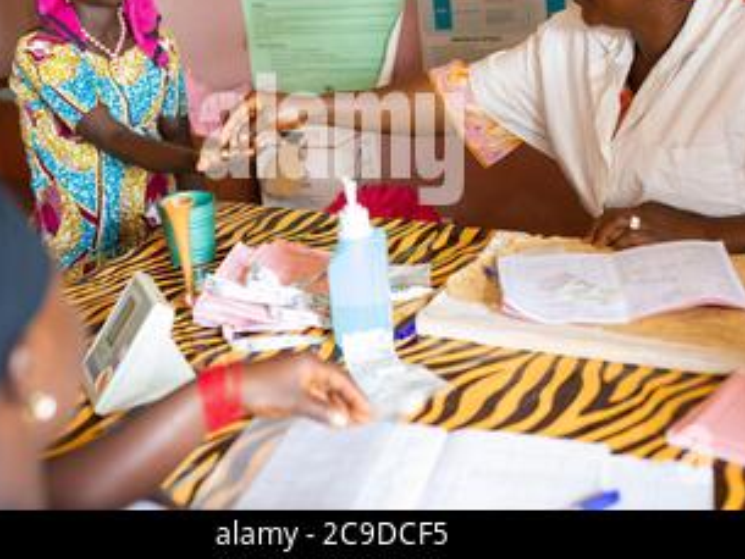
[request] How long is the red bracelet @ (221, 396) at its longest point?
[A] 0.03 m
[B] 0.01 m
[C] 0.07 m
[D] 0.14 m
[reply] [C]
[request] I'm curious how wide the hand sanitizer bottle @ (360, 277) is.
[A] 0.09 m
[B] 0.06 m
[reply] [B]
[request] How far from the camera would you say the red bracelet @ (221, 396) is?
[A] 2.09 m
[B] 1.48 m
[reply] [B]
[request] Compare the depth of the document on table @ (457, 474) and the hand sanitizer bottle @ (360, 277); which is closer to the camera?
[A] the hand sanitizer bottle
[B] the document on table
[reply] [B]
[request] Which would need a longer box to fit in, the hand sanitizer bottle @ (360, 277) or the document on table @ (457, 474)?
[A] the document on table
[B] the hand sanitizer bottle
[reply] [A]
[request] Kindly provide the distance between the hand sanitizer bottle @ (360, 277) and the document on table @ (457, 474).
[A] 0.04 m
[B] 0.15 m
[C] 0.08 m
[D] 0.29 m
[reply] [D]
